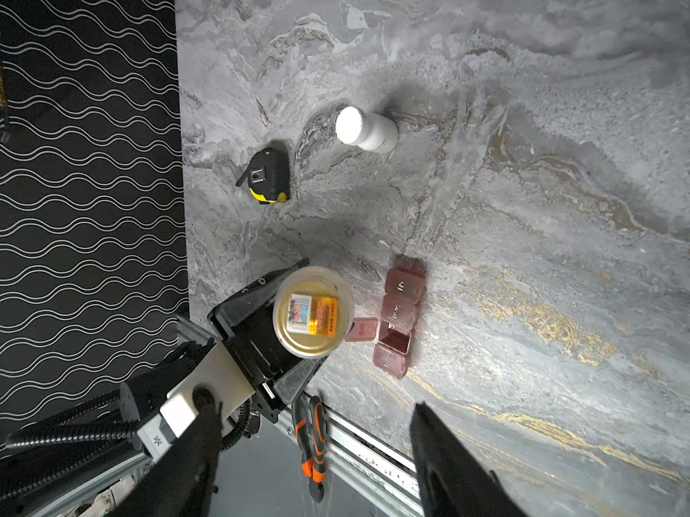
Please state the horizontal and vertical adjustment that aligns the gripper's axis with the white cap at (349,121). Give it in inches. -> 1.4 in to the right, 2.7 in up.
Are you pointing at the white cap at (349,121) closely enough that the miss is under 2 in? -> No.
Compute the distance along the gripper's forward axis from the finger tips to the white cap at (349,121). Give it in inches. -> 9.5 in.
